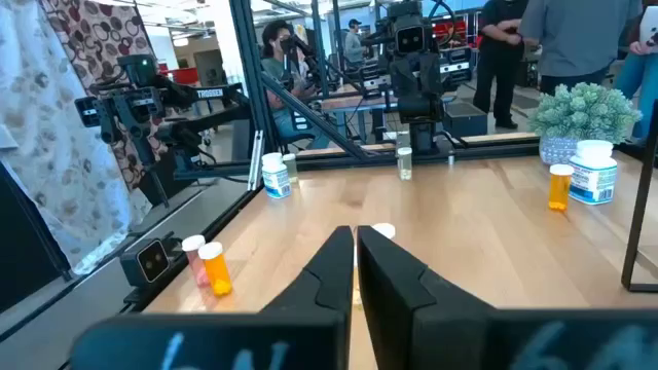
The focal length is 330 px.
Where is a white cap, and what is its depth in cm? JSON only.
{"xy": [211, 250], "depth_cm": 37.6}
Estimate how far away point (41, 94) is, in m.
1.865
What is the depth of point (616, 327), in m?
0.034
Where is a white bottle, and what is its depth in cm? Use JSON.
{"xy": [592, 163], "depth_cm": 45.1}
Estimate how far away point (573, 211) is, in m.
0.453
